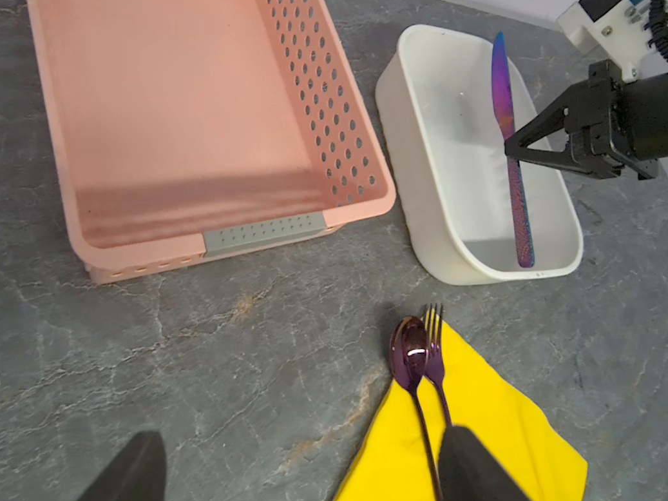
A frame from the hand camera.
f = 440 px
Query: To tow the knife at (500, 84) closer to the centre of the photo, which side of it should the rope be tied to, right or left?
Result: left
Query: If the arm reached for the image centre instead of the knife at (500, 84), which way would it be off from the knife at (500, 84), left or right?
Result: left
